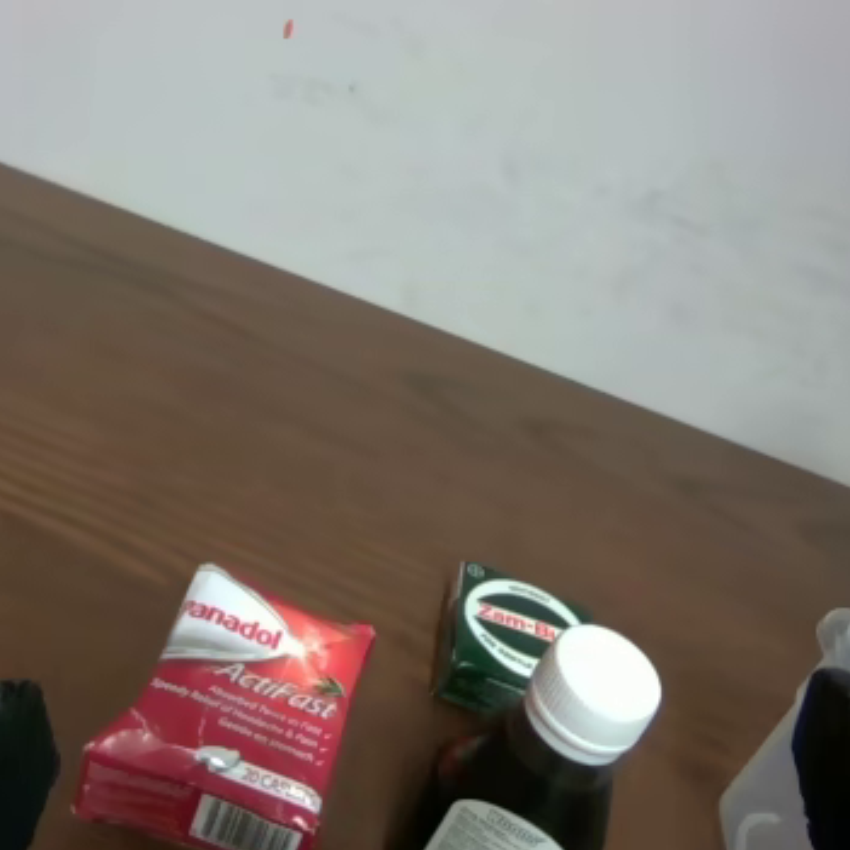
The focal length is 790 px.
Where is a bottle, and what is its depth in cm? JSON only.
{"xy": [509, 814], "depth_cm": 20.7}
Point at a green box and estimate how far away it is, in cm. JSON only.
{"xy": [504, 618], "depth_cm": 33.3}
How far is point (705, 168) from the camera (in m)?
0.545
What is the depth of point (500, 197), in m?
0.578
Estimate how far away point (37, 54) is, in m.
0.589
